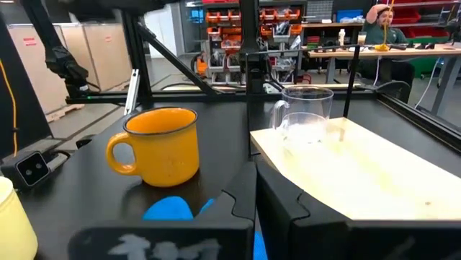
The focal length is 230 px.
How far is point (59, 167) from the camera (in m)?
0.412
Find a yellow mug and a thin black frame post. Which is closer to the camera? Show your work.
Yellow mug: pixel (159, 134), depth ≈ 31.0 cm
Thin black frame post: pixel (354, 62), depth ≈ 41.5 cm
Depths: 31.0 < 41.5
Closer to the camera: yellow mug
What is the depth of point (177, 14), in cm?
471.3
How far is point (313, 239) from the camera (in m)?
0.047
